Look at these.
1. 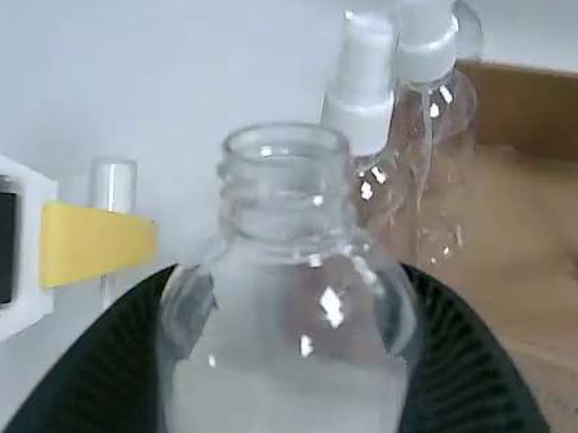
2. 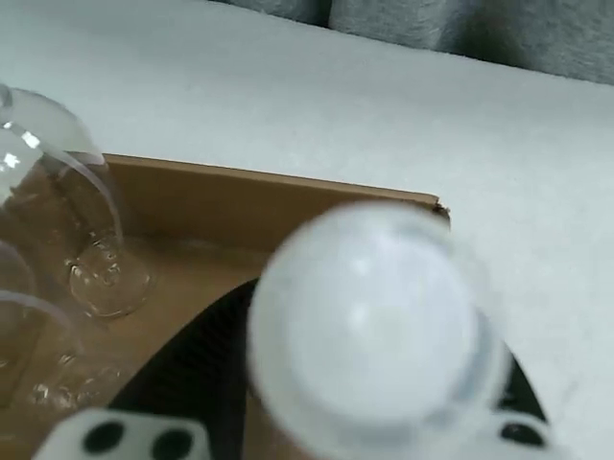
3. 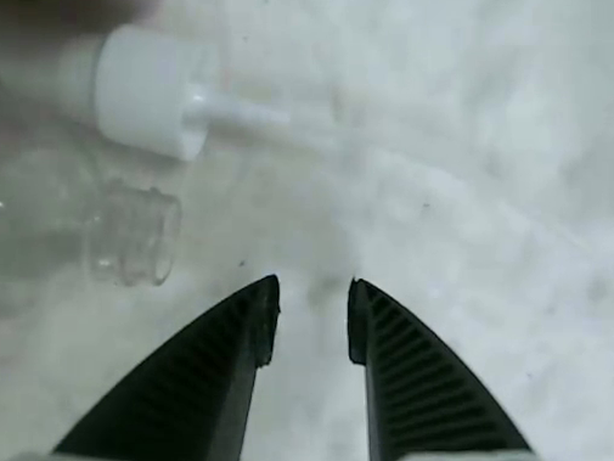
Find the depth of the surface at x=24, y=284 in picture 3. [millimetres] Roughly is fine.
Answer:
143
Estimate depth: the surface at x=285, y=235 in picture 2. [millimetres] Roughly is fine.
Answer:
186
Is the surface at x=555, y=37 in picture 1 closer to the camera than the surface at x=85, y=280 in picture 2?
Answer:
No
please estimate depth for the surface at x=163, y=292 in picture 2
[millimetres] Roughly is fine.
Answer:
197
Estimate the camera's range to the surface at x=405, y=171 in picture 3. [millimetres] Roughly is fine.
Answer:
132
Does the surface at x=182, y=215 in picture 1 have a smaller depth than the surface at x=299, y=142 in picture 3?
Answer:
No
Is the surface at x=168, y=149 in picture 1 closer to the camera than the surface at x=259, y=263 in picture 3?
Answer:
No
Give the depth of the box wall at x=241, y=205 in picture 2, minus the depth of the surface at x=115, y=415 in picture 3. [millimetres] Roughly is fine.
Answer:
89
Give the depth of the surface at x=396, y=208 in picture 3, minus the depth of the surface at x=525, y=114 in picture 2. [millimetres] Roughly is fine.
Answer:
-128
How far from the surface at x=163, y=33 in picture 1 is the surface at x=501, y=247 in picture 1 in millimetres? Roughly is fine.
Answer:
375
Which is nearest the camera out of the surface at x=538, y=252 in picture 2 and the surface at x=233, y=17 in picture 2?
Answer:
surface at x=538, y=252 in picture 2
